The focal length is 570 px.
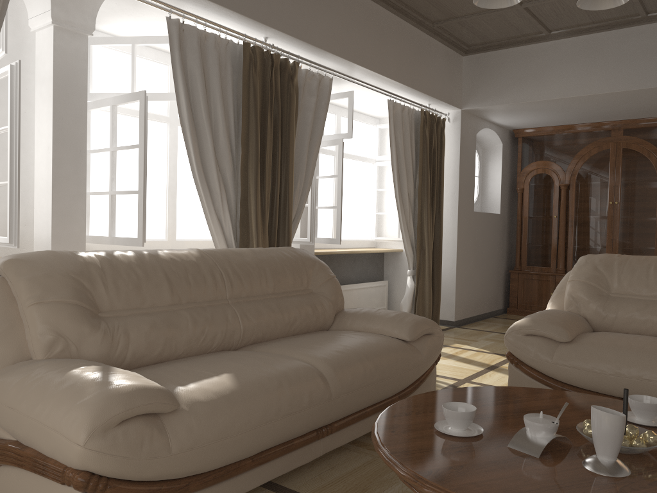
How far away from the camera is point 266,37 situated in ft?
12.7

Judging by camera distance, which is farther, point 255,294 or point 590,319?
point 590,319

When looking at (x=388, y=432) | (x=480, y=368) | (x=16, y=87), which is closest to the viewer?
(x=388, y=432)

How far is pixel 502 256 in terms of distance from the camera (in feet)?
23.3

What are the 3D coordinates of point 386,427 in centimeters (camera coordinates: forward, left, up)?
(179, -18, -57)

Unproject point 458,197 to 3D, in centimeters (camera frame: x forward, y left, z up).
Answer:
(602, -138, 52)

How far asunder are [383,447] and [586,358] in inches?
66.8

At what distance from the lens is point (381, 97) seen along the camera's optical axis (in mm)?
5524

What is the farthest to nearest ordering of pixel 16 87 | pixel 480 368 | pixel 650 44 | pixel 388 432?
pixel 650 44
pixel 480 368
pixel 16 87
pixel 388 432

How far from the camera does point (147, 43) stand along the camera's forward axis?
3664 millimetres

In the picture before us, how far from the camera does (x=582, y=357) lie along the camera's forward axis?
2896mm

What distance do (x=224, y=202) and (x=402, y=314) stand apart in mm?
1362

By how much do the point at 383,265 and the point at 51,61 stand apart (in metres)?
4.27

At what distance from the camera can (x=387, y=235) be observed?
6562 mm

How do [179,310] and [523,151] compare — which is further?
[523,151]

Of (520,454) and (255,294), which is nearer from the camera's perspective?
(520,454)

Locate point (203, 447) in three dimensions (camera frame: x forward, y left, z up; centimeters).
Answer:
(176, 39, -62)

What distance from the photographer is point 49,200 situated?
314 cm

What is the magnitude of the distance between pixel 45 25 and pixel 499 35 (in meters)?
4.03

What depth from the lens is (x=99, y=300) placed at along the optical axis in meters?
2.17

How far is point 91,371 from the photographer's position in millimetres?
1714

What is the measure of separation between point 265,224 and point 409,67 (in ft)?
7.45

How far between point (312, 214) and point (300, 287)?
163 cm
